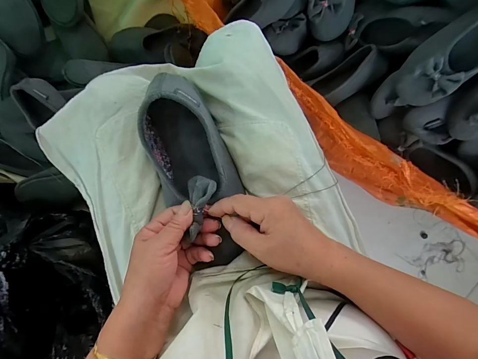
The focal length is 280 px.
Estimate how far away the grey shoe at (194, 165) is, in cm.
33.1
